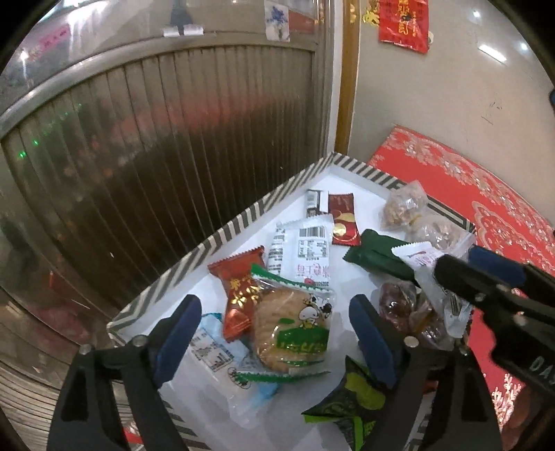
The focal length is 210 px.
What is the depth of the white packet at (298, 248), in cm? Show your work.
True size ≈ 5.0 cm
Edges: (270, 247), (329, 250)
Apparent size = √((329 − 270)² + (250 − 247)²) = 59 px
Depth = focal length × true size / apparent size = 210 × 5.0 / 59 = 17.8 cm
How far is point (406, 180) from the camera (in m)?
0.299
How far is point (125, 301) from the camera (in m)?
0.261
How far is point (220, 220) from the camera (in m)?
0.393
